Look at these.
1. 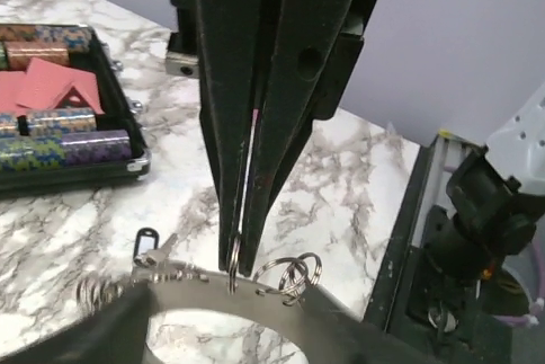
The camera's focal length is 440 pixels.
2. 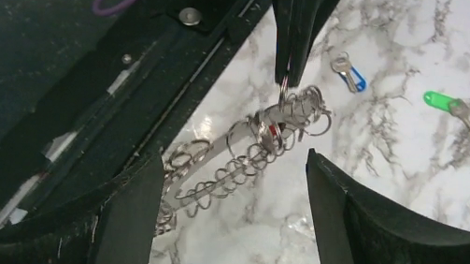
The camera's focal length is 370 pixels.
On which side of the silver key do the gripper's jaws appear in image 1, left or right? Right
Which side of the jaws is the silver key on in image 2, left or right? Right
